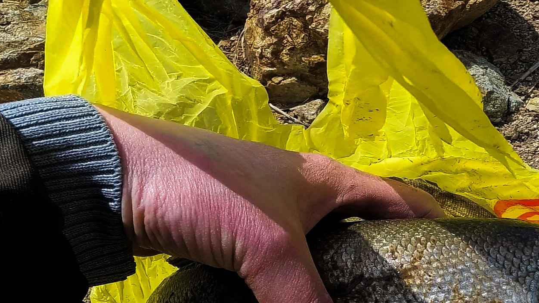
If you measured the knitted cuff with a tape, what would you get along its longest side?
A. 15 cm
B. 9 cm
B.
From the camera, how far is the knitted cuff?
A. 8 cm
B. 34 cm
C. 16 cm
D. 4 cm
B.
